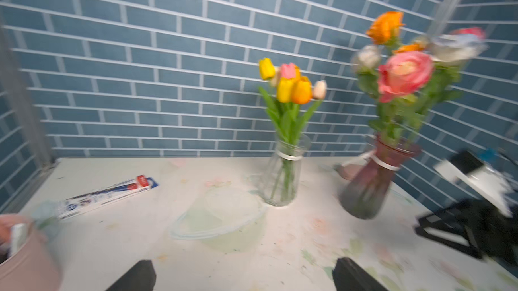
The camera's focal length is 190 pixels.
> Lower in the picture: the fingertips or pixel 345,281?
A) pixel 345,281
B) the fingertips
A) pixel 345,281
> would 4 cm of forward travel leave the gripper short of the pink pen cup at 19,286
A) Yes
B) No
A) Yes
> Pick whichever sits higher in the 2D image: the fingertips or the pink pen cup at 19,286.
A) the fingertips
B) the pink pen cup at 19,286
A) the fingertips
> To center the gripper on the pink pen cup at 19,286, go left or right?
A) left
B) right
A) left
